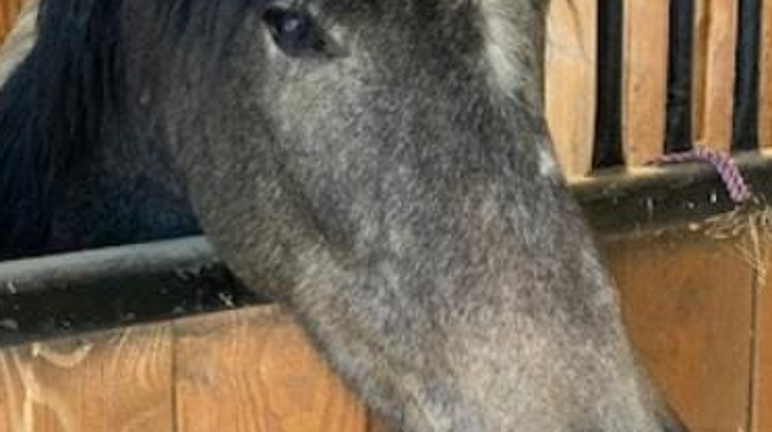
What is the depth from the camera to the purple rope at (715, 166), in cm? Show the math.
Opposite edges: (663, 153), (753, 200)
Physical span parallel to the image plane ≈ 9.9 cm
Span in the image = sqrt((753 - 663)^2 + (200 - 153)^2) = 102 px
Focal length ≈ 1150 px
Distance from the camera = focal length * physical span / span in the image = 1150 * 9.9 / 102 = 111.6 cm
